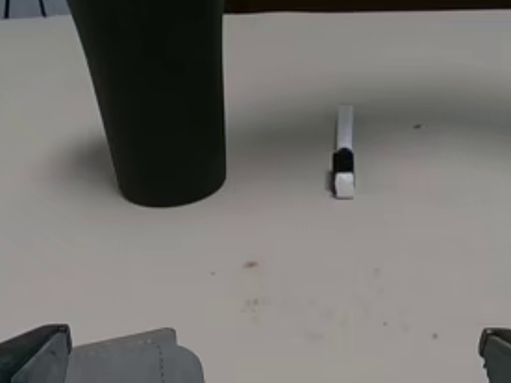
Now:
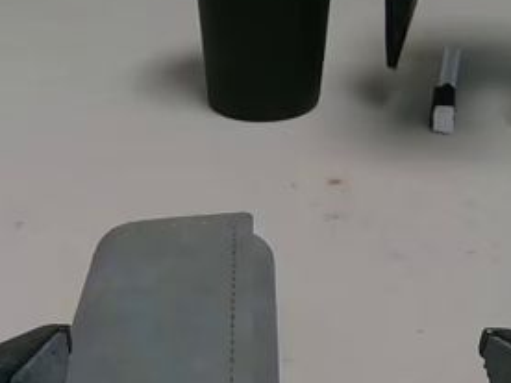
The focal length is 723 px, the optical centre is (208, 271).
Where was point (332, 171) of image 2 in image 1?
[247, 253]
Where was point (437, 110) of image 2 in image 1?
[338, 177]
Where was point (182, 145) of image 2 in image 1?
[100, 242]
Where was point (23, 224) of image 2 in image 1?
out of view
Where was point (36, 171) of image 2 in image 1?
out of view
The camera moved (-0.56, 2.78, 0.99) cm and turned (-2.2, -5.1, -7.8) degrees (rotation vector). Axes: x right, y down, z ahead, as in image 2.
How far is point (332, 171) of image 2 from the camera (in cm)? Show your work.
Same point in image 1: (247, 253)
Lens distortion: small
Without the rotation = (247, 253) rotated by (2.2, 5.1, 7.8) degrees = (316, 235)
Disparity in y = 235 − 171 = 64 px
Pixels from centre = 235 − 271 = -36 px
Depth = (focal length × move down − pixels from centre × move ahead) ÷ disparity = (723 × 2.78 − (-36) × 0.99) ÷ 64 = (2009.94 − (-35.64)) ÷ 64 = 2045.58 ÷ 64 = 32.0 cm
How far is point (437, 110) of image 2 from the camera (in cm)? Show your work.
Same point in image 1: (338, 177)
Lens distortion: small
Without the rotation = (338, 177) rotated by (2.2, 5.1, 7.8) degrees = (420, 170)
Disparity in y = 170 − 110 = 60 px
Pixels from centre = 170 − 271 = -101 px
Depth = (focal length × move down − pixels from centre × move ahead) ÷ disparity = (723 × 2.78 − (-101) × 0.99) ÷ 60 = (2009.94 − (-99.99)) ÷ 60 = 2109.93 ÷ 60 = 35.2 cm
